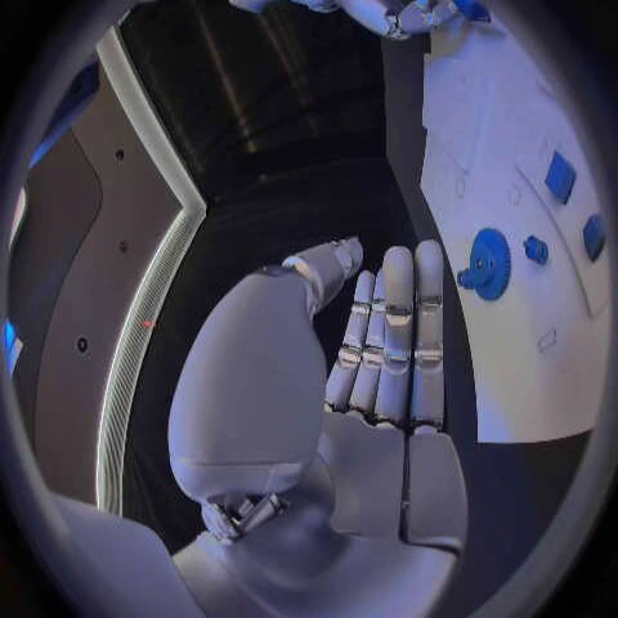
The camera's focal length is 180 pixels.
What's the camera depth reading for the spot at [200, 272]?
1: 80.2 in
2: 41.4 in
2
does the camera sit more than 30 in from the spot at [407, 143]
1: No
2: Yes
1
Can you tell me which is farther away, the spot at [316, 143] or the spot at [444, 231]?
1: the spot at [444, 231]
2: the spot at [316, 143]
2
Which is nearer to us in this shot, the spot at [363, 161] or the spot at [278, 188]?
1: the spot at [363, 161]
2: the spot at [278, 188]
1
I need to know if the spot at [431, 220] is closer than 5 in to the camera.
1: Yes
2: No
2
